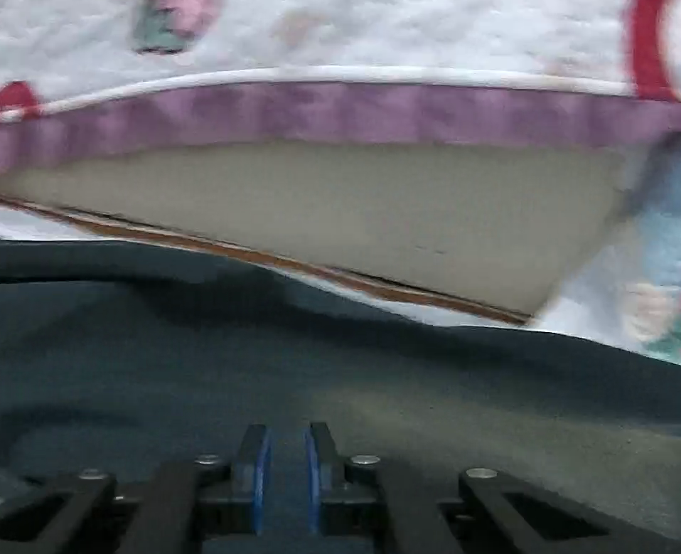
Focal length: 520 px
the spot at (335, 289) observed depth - 430 millimetres
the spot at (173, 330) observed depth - 312 millimetres
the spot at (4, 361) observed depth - 255 millimetres
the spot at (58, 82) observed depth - 388 millimetres
